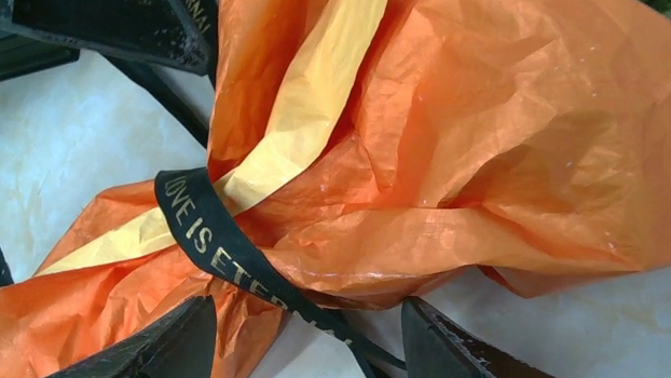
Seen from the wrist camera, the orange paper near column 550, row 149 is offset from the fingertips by 2.2 inches right.
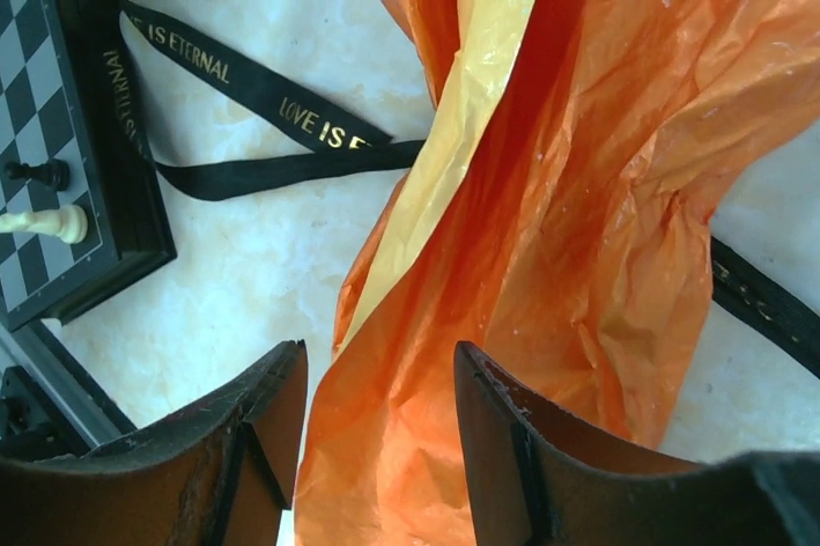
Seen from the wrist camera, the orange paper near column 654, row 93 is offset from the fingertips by 3.0 inches right.
